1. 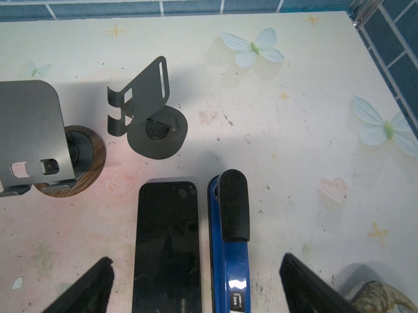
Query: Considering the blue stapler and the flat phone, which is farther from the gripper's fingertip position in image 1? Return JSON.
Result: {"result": "flat phone"}
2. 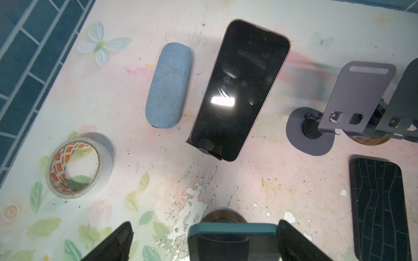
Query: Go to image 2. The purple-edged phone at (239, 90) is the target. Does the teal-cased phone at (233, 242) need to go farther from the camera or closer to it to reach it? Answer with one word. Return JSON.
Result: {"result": "farther"}
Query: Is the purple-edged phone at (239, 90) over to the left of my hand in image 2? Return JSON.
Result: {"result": false}
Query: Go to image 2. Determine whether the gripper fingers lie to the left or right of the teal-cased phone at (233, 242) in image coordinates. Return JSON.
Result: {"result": "left"}
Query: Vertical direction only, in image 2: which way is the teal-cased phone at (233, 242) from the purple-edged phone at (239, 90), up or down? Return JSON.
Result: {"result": "down"}
